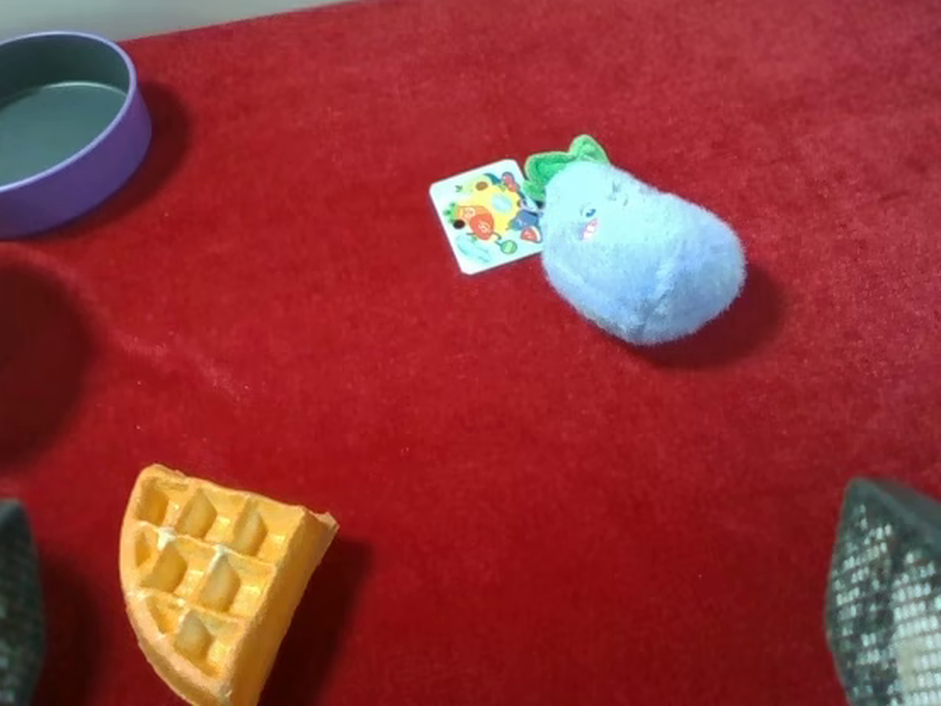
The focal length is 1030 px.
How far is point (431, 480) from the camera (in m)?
0.435
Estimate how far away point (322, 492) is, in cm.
44.0
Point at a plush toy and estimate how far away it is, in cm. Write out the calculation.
Location: (647, 264)
Edges: (579, 312), (656, 189)
Span in pixels = sqrt((656 - 579)**2 + (312 - 189)**2) = 145 px
Real span ~ 6.3 cm
Depth = focal length * real span / span in pixels = 1030 * 6.3 / 145 = 44.8 cm
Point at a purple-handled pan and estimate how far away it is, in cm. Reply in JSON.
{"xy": [28, 131], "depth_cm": 62.9}
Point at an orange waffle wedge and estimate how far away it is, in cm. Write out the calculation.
Location: (216, 560)
Edges: (119, 567), (290, 618)
Span in pixels = sqrt((290 - 119)**2 + (618 - 567)**2) = 178 px
Real span ~ 6.9 cm
Depth = focal length * real span / span in pixels = 1030 * 6.9 / 178 = 39.9 cm
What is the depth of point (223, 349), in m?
0.499
